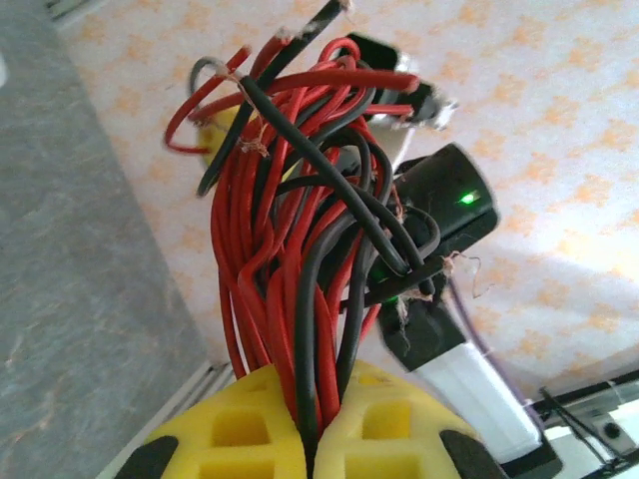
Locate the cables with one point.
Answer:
(300, 249)

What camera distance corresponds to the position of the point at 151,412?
49.7 centimetres

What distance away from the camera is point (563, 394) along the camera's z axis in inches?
27.45

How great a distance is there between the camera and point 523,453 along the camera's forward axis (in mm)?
383

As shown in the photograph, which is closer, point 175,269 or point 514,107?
point 514,107

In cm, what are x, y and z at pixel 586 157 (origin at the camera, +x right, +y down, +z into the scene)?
(45.7, -14.0, 65.4)

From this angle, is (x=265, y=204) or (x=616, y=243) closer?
(x=265, y=204)

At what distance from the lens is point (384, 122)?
8.28 inches

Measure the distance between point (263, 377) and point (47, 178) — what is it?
54.1cm

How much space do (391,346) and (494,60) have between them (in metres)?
0.575

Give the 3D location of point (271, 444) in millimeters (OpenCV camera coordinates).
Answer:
(-7, 31, 60)

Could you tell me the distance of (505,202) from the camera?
0.677 meters

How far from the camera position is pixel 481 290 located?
697 mm

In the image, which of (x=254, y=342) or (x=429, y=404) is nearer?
(x=429, y=404)

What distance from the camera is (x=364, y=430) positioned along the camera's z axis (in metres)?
0.072

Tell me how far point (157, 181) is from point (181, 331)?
29.0 centimetres

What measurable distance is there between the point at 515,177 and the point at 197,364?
0.624 meters

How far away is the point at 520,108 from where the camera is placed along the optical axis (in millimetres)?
658
